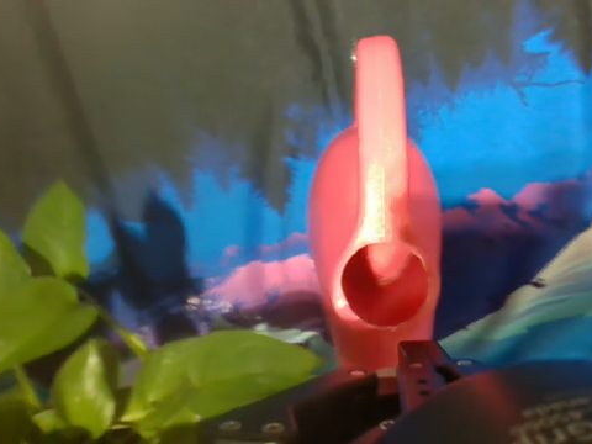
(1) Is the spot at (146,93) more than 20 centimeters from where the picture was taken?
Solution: yes
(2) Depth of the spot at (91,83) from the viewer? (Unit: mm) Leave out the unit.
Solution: 497
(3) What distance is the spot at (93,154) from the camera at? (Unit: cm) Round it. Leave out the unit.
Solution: 51
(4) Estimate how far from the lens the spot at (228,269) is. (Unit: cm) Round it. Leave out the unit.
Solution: 51
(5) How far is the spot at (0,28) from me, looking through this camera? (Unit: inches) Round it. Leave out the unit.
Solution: 20
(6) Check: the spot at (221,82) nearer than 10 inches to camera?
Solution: no
